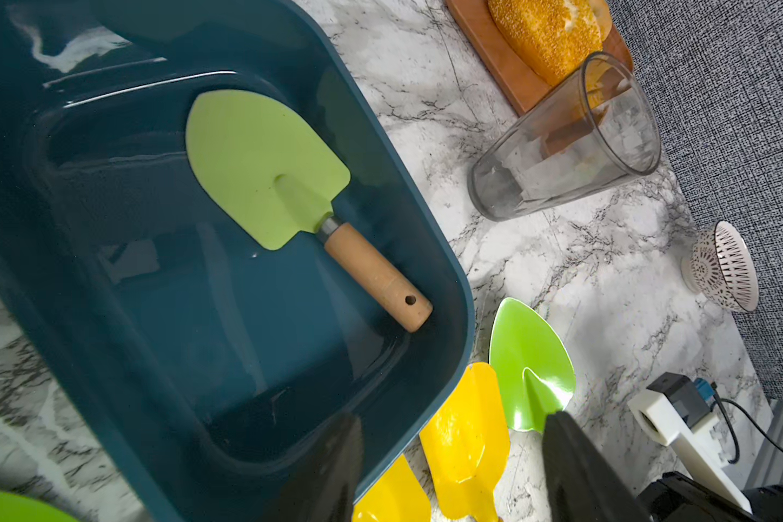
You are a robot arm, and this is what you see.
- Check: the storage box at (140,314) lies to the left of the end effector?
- yes
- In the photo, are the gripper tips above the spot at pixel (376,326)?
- no
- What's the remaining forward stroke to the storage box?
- about 0.079 m
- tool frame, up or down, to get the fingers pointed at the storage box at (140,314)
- down
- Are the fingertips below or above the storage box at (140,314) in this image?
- below
